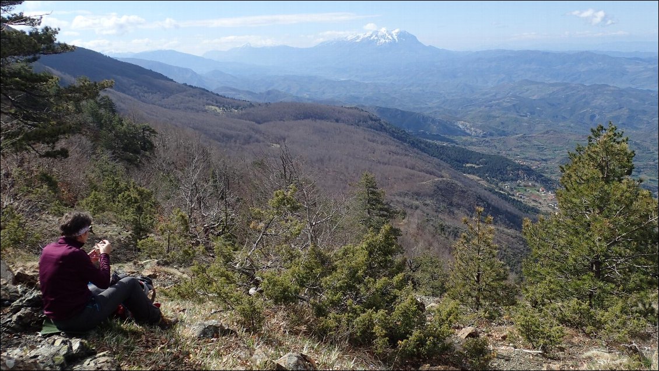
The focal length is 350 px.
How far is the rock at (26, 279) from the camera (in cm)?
482.4
